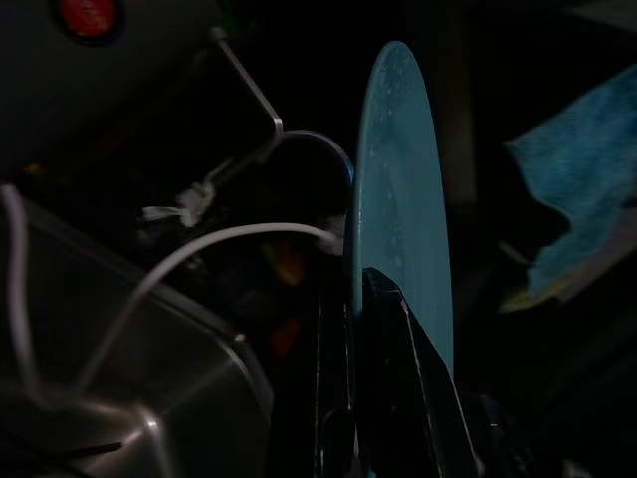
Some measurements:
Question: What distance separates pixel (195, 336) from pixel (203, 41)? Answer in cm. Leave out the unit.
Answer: 42.0

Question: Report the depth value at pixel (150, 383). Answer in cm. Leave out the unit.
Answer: 60.2

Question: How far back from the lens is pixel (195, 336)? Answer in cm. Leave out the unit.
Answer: 60.2

